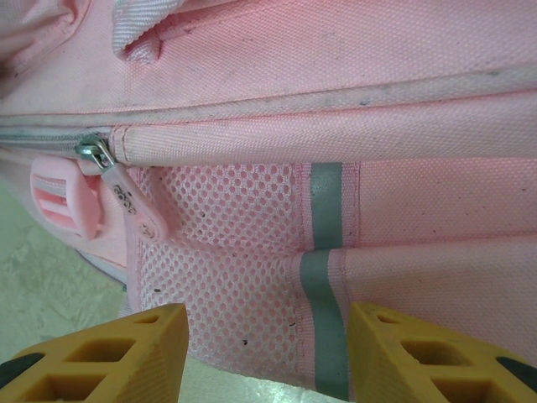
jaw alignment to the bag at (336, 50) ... 1.5 cm to the right / 6.9 cm up
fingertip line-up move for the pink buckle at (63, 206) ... 8.5 cm to the left / 0.9 cm up
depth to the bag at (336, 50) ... 7.6 cm
